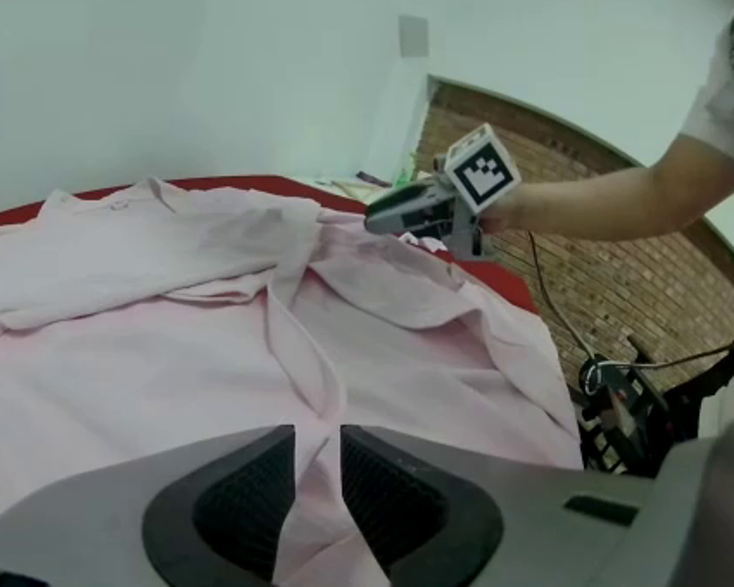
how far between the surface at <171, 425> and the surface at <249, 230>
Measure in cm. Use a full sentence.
The distance of the surface at <171, 425> from the surface at <249, 230> is about 25.4 centimeters.
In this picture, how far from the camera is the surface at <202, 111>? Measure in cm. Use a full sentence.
From the viewpoint of this photo, the surface at <202, 111> is 45.2 centimeters away.
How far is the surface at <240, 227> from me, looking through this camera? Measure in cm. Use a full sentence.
In this image, the depth of the surface at <240, 227> is roughly 29.2 centimeters.
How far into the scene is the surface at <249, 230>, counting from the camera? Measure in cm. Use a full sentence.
In this image, the depth of the surface at <249, 230> is roughly 29.6 centimeters.
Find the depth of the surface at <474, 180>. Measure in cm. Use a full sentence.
The camera sees the surface at <474, 180> at a depth of 27.4 centimeters.
